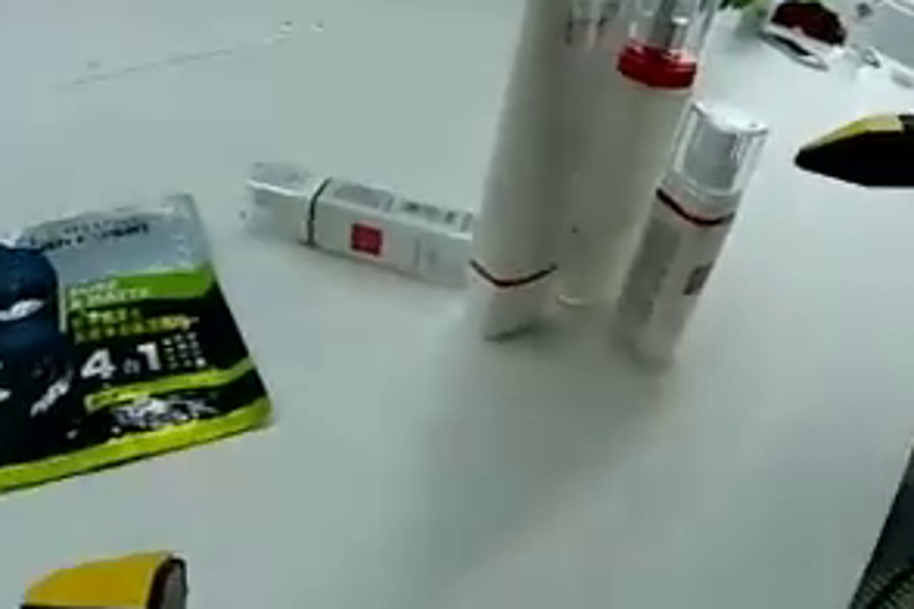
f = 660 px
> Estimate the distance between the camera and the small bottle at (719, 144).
Estimated at 24.6cm.
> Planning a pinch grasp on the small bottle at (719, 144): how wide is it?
Just about 3.2cm.
